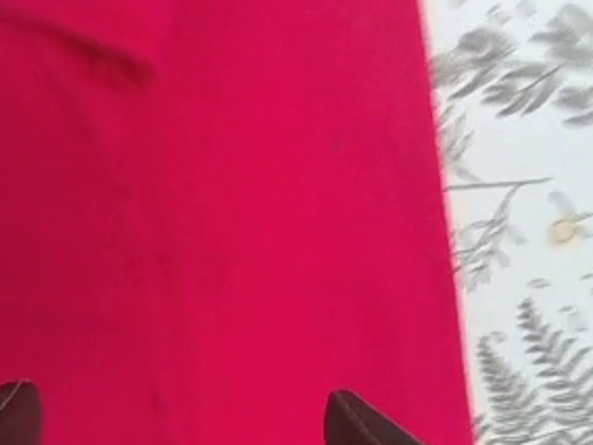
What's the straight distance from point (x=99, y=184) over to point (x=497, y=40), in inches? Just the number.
5.3
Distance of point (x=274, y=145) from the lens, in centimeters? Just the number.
24.0
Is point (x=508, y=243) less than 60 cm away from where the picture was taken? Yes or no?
Yes
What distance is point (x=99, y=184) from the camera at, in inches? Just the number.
8.7
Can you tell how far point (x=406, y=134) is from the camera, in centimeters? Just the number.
25.9
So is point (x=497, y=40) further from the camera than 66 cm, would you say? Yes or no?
No
